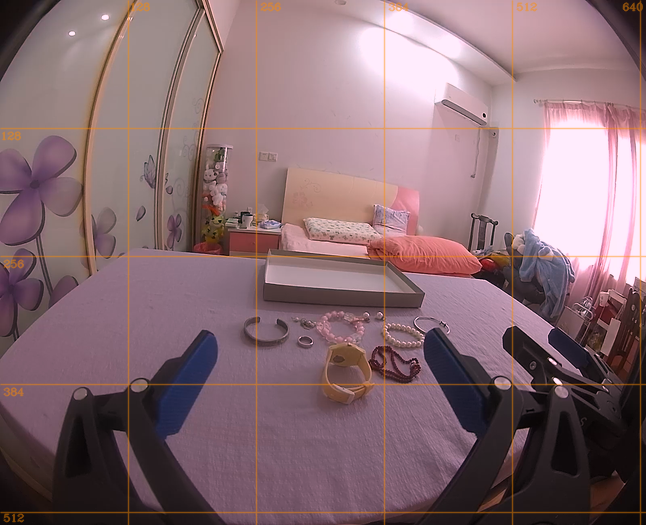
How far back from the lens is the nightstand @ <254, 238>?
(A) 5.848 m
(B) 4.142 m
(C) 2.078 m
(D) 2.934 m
(C)
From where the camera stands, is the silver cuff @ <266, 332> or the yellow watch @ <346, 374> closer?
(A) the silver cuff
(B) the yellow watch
(B)
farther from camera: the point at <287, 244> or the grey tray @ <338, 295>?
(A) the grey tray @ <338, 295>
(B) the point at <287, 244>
(B)
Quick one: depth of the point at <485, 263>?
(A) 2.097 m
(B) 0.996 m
(A)
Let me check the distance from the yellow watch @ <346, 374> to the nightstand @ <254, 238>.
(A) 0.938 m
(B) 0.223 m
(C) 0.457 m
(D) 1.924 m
(D)
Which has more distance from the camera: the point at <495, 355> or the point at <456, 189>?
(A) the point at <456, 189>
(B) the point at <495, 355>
(A)
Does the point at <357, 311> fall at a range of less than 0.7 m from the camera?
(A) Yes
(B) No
(A)
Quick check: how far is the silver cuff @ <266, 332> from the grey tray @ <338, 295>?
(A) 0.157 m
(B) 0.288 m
(A)
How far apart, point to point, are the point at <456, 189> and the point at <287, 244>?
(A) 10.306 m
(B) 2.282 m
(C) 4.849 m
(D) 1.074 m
(B)
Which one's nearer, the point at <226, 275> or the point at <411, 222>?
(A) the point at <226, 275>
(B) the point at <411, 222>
(A)
